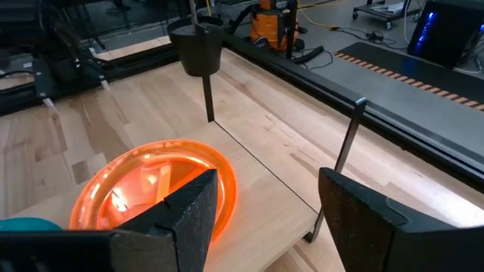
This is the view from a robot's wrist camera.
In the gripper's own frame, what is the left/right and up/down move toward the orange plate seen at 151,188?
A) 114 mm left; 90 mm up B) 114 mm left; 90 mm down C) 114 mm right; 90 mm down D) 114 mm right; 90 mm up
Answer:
B
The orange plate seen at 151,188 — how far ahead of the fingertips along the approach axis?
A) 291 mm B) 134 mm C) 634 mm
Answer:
B
